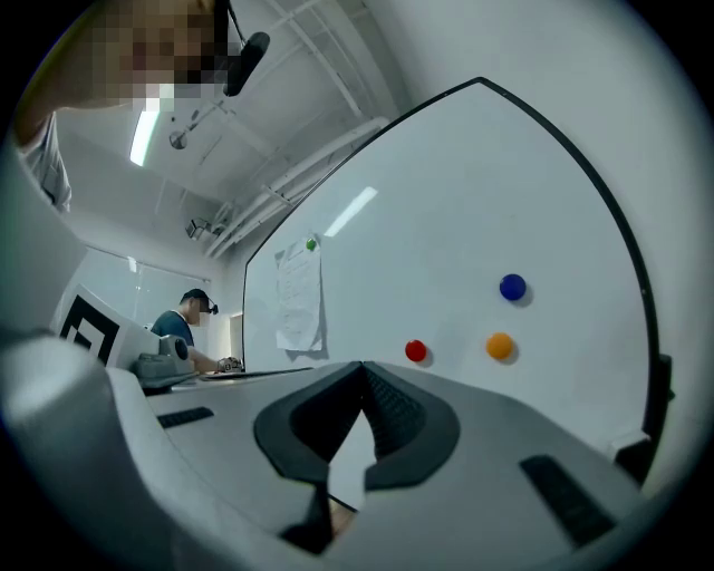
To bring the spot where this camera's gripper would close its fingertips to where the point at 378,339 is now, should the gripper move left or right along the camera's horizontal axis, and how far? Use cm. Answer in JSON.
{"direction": "right", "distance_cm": 3.6}

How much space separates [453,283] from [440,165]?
0.19m

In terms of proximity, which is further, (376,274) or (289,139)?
(289,139)

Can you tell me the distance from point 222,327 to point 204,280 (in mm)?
870

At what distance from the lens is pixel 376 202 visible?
0.30 meters

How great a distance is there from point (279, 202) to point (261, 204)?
0.30m

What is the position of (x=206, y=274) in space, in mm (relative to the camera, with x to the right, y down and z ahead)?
(-2672, -148, 2358)

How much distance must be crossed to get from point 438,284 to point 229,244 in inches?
121.75

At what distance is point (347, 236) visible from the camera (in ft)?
1.10

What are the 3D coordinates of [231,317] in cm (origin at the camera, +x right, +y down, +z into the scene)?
(-220.0, 58.3, 246.3)

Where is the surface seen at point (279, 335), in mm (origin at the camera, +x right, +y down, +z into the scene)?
(-230, 149, 446)

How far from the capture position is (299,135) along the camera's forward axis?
1.61 meters

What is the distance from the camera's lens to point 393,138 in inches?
11.70

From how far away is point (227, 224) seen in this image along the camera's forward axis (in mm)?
2105

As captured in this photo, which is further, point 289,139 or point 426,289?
point 289,139

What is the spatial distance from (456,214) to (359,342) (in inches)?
9.70

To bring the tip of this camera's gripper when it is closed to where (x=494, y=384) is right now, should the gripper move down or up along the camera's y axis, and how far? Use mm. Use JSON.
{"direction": "down", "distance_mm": 62}

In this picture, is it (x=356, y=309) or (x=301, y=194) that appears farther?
(x=301, y=194)

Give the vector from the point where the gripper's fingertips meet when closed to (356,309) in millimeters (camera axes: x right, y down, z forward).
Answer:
(1, -7, 185)

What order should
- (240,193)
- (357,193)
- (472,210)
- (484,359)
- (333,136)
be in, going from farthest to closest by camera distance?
(240,193) → (333,136) → (357,193) → (472,210) → (484,359)

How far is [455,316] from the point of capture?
0.622ft

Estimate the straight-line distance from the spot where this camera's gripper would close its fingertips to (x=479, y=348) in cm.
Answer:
15.9

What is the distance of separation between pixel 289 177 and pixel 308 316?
5.519 feet

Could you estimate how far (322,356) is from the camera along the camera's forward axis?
1.078 ft

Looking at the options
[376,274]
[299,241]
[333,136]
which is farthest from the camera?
[333,136]

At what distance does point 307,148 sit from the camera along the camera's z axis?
69.61 inches

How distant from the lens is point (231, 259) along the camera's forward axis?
2.69 m
